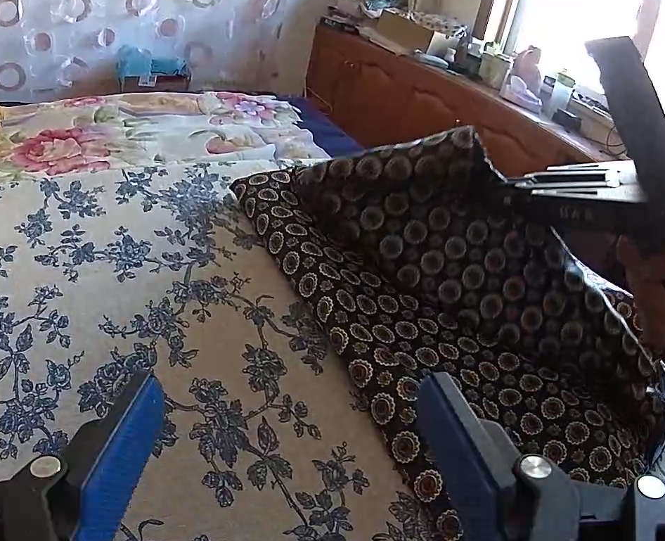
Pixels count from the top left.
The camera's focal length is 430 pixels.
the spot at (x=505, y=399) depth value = 24 cm
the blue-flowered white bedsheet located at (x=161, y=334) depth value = 23 cm
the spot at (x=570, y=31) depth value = 142 cm
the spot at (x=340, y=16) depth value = 190 cm
